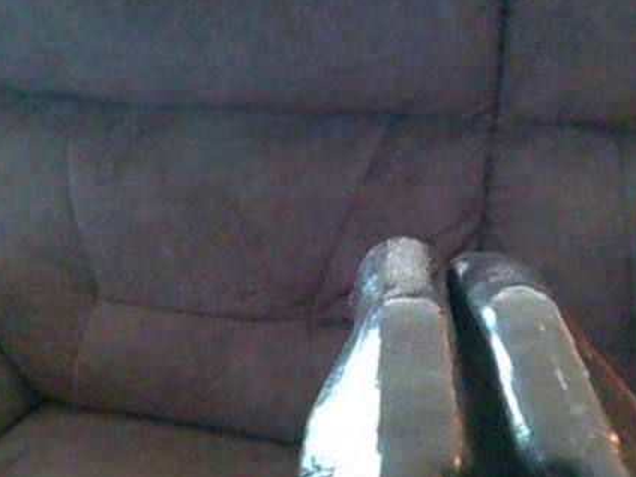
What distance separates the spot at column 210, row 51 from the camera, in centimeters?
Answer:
roughly 52.7 centimeters
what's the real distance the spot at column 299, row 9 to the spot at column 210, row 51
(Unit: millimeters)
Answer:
roughly 87 millimeters
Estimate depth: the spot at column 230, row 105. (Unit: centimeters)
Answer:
roughly 55.5 centimeters
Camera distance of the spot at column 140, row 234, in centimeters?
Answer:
roughly 58.5 centimeters
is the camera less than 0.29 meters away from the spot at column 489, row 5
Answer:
no
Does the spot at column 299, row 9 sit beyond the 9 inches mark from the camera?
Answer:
yes
